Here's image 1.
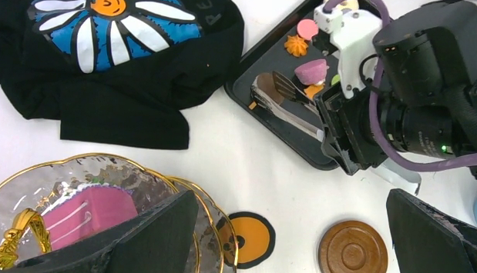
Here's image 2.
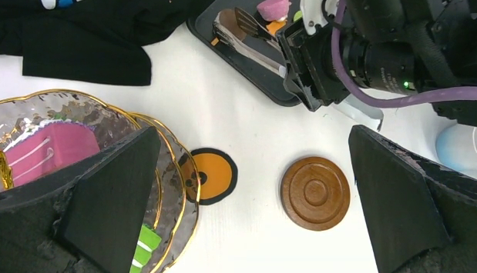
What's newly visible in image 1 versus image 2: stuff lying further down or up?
up
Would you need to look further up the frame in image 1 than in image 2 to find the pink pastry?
no
